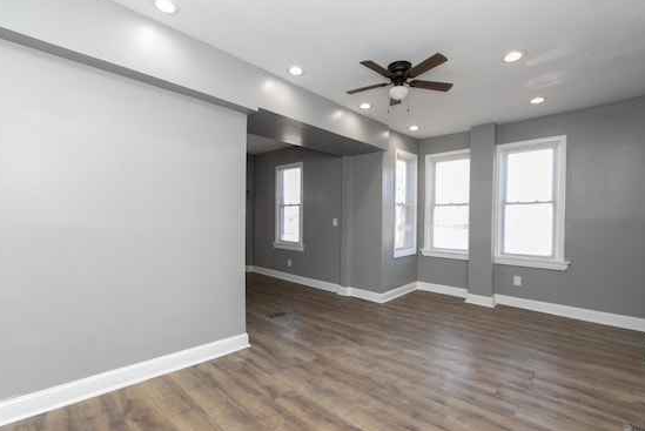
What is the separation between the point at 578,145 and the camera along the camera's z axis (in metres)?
4.13

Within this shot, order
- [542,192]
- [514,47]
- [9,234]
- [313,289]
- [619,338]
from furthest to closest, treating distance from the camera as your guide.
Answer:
[313,289], [542,192], [619,338], [514,47], [9,234]

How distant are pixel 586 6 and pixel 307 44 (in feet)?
6.50

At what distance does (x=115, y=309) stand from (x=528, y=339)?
4.06m

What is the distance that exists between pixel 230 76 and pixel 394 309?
3.64 meters

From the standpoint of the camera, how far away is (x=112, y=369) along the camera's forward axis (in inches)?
84.8

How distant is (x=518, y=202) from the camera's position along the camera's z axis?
461cm

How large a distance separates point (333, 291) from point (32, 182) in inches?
170

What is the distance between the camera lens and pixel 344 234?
17.2 ft

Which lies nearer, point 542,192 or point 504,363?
point 504,363

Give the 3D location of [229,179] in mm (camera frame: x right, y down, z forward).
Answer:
(-903, -345, 2849)

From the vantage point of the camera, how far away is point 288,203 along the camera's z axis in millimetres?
6309

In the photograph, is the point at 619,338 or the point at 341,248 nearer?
the point at 619,338

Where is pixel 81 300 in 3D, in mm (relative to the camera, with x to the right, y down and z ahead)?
(-1710, 601, 2026)

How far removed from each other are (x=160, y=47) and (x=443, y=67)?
2.50m

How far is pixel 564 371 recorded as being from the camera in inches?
104

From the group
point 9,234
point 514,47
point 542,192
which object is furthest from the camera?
point 542,192

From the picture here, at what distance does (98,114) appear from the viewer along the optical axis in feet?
6.94

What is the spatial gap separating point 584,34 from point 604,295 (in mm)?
3233

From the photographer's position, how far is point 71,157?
2000 millimetres

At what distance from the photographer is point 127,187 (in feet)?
7.34

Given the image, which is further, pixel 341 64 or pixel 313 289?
pixel 313 289

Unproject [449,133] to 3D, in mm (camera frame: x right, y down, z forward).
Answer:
(2137, -1386, 5199)
